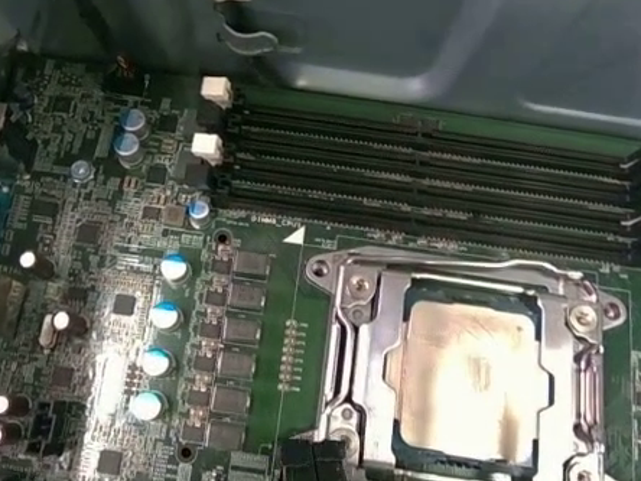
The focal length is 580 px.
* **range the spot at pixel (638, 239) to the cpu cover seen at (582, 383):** 5.1 centimeters
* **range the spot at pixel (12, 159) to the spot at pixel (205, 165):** 6.0 centimeters
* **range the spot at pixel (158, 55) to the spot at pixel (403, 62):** 8.2 centimeters
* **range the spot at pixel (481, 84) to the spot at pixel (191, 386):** 13.3 centimeters
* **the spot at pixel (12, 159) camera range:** 17.1 centimeters
